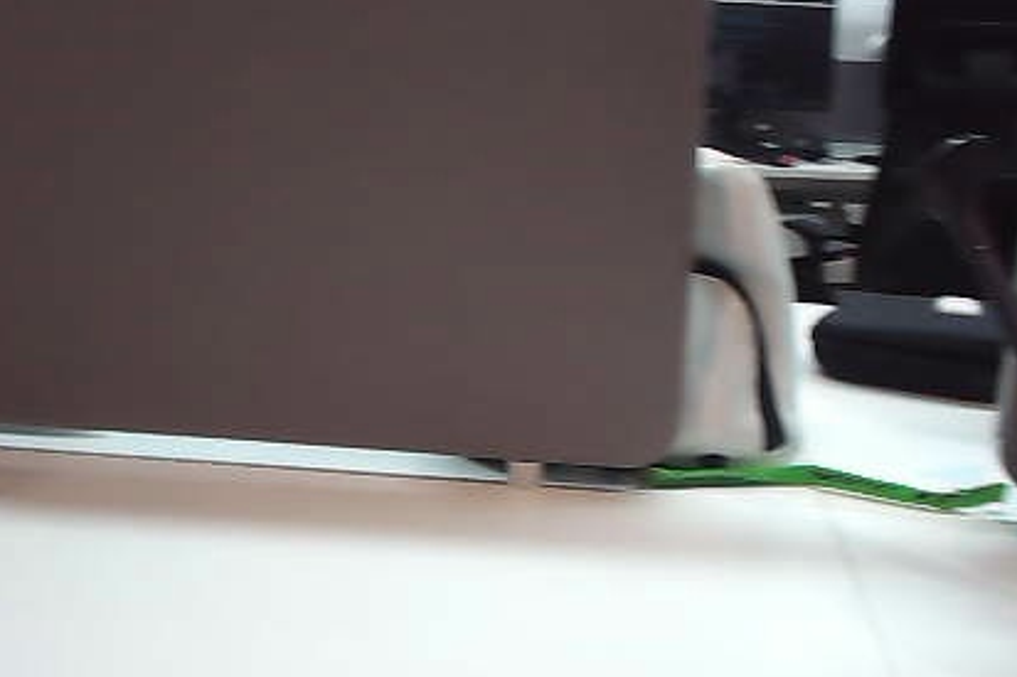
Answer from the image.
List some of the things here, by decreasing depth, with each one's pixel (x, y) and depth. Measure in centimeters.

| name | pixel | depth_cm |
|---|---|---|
| black office chair | [826, 240] | 336.7 |
| green strap | [730, 476] | 77.0 |
| white backpack | [739, 348] | 76.5 |

